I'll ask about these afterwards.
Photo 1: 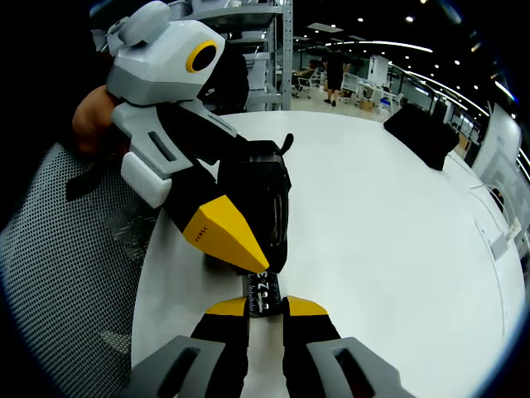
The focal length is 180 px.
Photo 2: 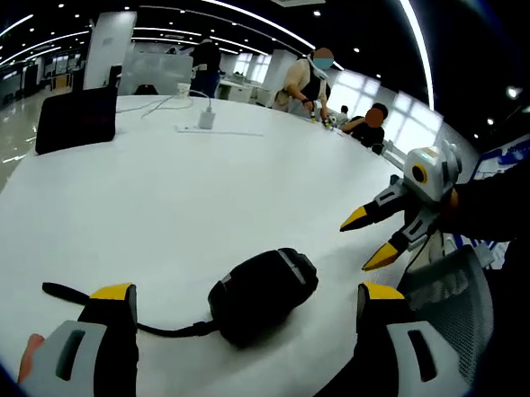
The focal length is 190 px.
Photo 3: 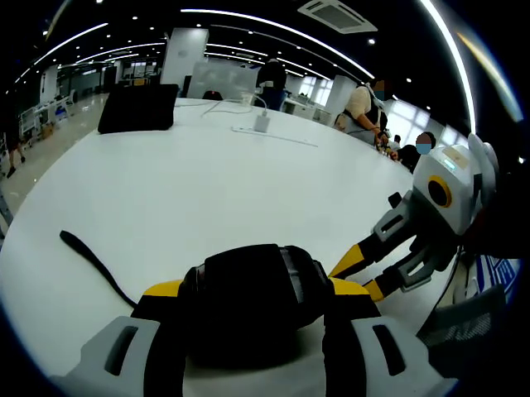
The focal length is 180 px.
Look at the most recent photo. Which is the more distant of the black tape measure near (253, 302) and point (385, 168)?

point (385, 168)

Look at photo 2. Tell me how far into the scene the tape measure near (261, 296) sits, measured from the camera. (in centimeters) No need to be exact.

~11 centimetres

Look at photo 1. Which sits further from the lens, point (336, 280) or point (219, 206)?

point (336, 280)

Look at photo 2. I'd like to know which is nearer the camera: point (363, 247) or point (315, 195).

point (363, 247)

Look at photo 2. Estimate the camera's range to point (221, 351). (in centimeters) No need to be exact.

~12 centimetres

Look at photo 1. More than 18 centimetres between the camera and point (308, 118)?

yep

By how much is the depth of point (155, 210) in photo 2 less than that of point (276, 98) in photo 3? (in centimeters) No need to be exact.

226 centimetres

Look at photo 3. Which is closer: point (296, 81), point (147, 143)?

point (147, 143)

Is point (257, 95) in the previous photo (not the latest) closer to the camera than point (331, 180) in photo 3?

nope

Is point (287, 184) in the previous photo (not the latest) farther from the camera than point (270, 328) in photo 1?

yep

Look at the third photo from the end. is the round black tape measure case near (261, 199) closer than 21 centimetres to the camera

yep

